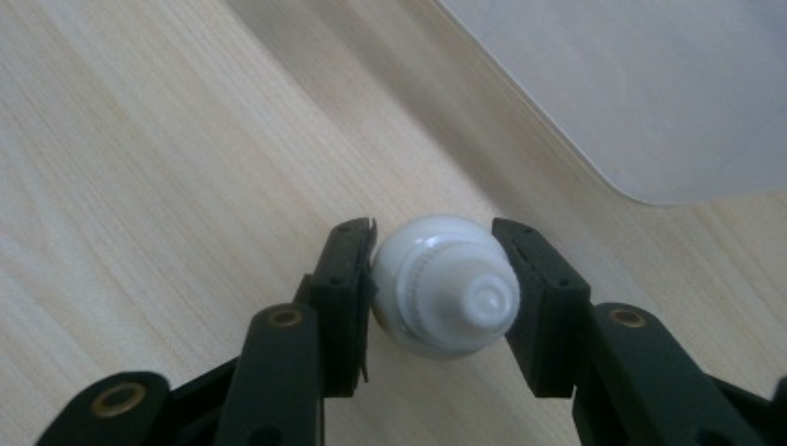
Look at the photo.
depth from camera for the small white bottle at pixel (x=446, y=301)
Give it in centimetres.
7.0 centimetres

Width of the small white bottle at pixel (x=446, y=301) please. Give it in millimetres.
29 millimetres

